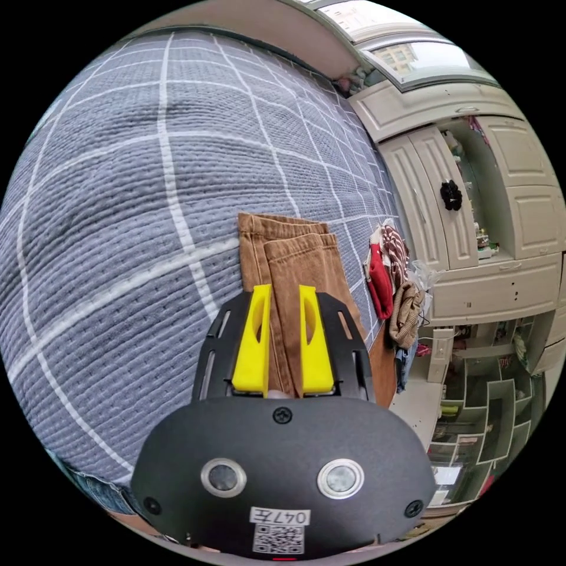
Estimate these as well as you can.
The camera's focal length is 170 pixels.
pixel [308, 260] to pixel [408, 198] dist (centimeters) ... 193.8
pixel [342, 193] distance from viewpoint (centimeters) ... 66.5
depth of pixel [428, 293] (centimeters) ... 159.8
